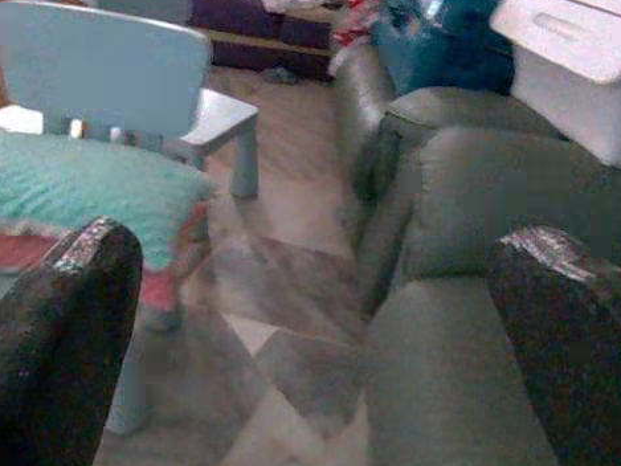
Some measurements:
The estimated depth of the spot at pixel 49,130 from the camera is 950 millimeters.
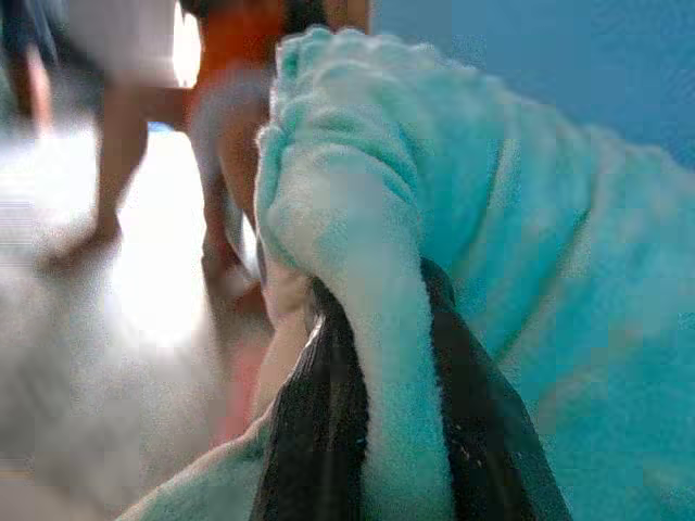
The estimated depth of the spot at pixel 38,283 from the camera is 946 millimeters.
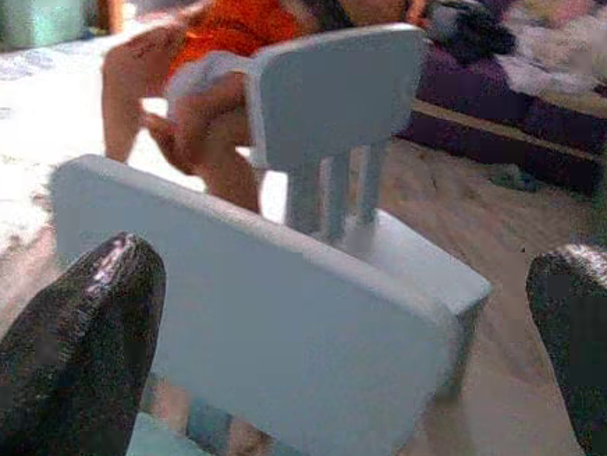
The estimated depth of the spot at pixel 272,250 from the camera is 421 millimeters.
